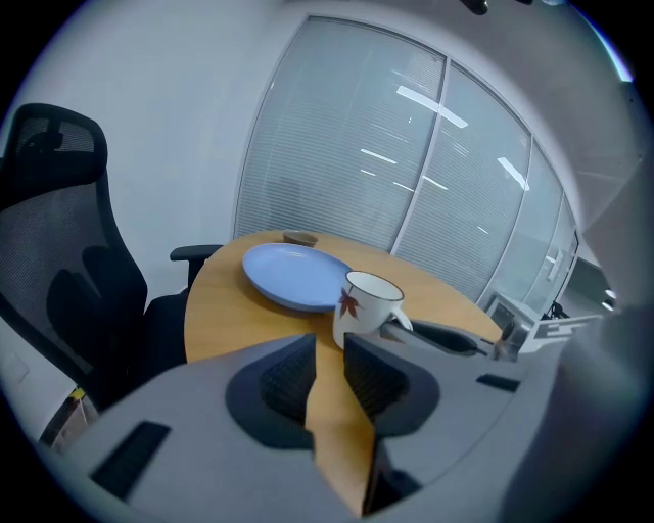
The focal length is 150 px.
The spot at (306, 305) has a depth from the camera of 208 millimeters.
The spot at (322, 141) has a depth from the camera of 738 millimeters.
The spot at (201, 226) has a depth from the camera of 750 millimeters.
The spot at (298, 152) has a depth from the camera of 764 millimeters.
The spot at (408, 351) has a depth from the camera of 73 millimeters.
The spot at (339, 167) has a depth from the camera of 788 millimeters.
